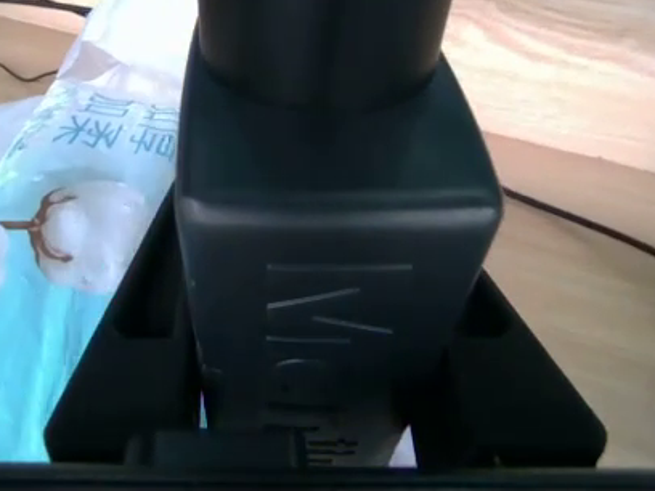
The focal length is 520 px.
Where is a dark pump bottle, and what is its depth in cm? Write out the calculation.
Position in the image: (339, 193)
Endpoints: (177, 189), (498, 189)
Size in the image = 498 - 177 = 321 px
Actual size ≈ 3.5 cm
Depth = focal length · actual size / size in the image = 520 · 3.5 / 321 = 5.7 cm
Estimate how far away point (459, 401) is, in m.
0.070
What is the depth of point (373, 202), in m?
0.055
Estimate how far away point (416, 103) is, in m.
0.064
